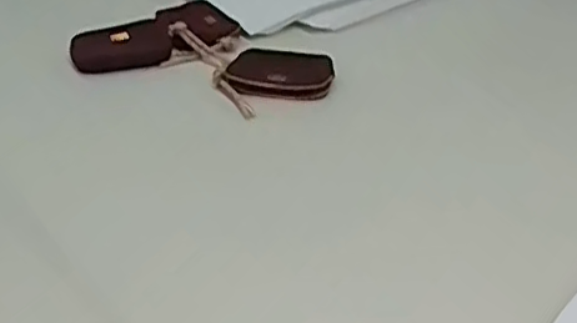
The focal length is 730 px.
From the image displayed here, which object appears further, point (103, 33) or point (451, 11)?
point (451, 11)

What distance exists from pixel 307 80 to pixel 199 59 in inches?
5.46

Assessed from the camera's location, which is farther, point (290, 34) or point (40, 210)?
point (290, 34)

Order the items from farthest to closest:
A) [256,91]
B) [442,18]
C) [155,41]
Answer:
[442,18], [155,41], [256,91]

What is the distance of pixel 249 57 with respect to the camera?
32.83 inches

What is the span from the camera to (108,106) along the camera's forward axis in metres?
0.80

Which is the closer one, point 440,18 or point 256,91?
point 256,91

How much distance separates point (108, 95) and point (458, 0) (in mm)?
497

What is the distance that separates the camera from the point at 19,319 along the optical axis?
3.169 feet

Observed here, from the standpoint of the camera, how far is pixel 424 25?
926 mm

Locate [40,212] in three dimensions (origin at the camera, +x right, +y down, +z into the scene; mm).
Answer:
(-276, 57, 812)

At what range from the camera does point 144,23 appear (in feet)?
2.93

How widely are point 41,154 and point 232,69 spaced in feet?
0.77

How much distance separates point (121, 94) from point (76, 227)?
0.16m

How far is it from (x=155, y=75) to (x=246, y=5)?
383 millimetres

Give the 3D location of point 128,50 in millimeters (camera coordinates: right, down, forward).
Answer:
(-187, -130, 852)

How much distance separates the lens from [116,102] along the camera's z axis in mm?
805

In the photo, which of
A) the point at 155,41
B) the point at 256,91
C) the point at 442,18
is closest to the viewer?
the point at 256,91

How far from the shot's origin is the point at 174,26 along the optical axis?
2.833 ft

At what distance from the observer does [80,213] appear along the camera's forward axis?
2.694ft

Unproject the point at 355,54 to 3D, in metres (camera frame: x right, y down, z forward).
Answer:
(0.078, -0.125, 0.850)

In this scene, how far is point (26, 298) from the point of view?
95.8 centimetres

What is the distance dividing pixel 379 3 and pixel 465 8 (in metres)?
0.12
